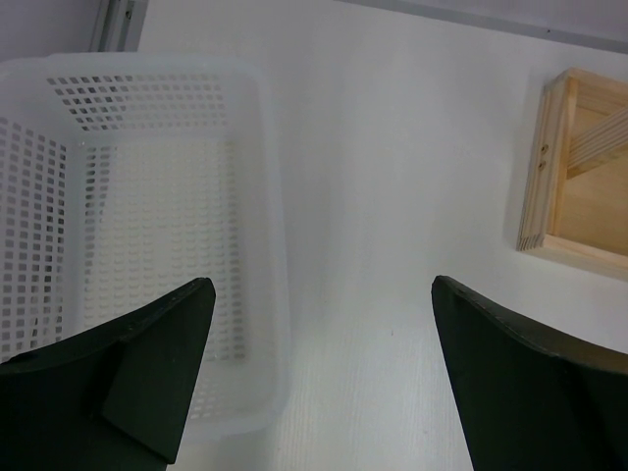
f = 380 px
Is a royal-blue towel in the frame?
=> no
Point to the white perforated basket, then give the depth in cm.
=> <257, 177>, 38 cm
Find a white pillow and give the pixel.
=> not in view
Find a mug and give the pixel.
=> not in the image
